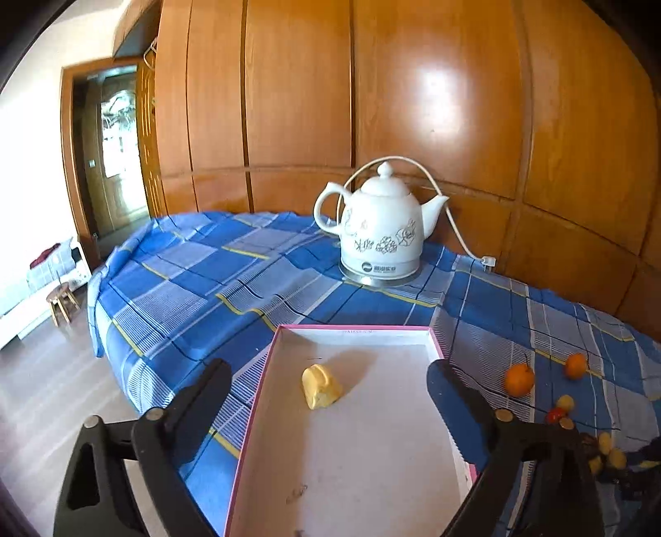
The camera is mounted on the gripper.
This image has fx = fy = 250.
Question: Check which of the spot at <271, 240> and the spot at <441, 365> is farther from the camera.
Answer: the spot at <271, 240>

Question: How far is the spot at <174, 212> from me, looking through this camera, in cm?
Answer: roughly 111.0cm

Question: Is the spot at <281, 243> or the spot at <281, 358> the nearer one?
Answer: the spot at <281, 358>

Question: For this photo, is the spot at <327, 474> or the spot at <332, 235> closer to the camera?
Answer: the spot at <327, 474>

